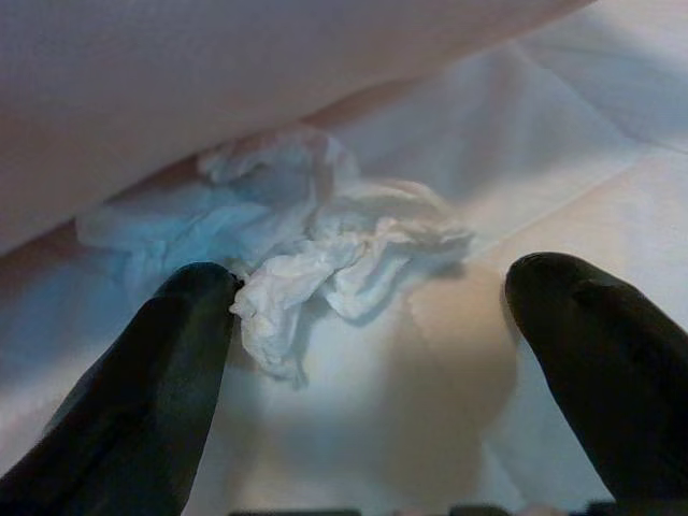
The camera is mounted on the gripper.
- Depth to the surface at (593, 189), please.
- approx. 123 mm
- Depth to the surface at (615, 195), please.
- approx. 122 mm
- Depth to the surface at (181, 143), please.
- approx. 83 mm
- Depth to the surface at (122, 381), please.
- approx. 61 mm
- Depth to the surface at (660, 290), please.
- approx. 110 mm
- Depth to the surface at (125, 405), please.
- approx. 58 mm
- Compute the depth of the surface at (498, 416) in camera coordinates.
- approx. 96 mm
